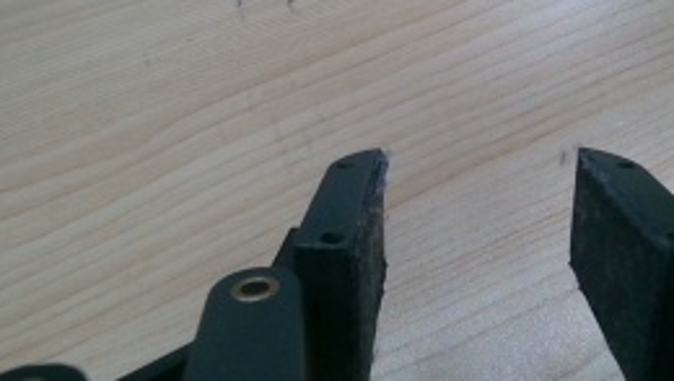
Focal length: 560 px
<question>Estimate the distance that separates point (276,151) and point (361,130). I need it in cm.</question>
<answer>3.0 cm</answer>
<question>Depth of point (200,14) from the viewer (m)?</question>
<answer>0.253 m</answer>
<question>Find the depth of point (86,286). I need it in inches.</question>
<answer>7.4 in</answer>
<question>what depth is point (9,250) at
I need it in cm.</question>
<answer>20.3 cm</answer>
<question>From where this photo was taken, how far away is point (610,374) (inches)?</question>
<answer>5.2 in</answer>
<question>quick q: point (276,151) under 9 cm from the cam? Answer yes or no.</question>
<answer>no</answer>
